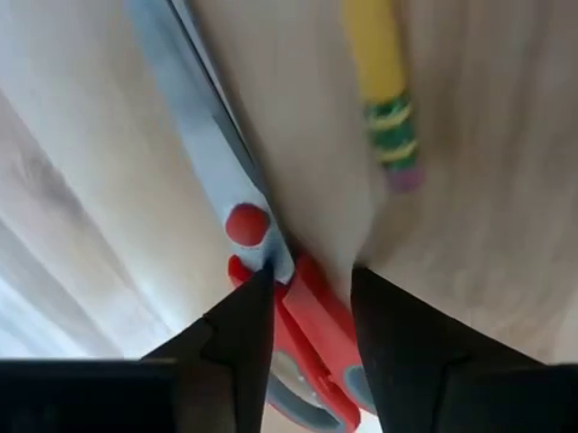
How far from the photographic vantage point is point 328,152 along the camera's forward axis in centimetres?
8.1

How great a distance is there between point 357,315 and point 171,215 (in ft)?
0.187

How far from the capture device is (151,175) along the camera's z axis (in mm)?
99

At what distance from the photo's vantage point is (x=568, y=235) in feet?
0.270

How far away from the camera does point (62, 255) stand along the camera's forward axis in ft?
0.463

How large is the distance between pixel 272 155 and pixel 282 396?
105 mm

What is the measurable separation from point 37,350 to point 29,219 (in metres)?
0.152

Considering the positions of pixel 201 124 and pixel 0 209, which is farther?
pixel 0 209

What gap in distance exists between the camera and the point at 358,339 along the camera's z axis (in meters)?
0.099

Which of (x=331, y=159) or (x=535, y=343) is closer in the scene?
(x=331, y=159)

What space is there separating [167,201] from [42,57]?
4.3 cm

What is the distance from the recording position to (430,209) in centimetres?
8.6

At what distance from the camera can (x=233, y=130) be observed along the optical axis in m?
0.083

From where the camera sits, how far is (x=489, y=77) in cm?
6.3

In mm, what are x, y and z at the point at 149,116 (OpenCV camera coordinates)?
(-31, -22, 85)

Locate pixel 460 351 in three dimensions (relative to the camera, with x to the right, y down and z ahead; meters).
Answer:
(0.027, 0.022, 0.062)

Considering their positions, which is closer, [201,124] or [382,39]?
[382,39]
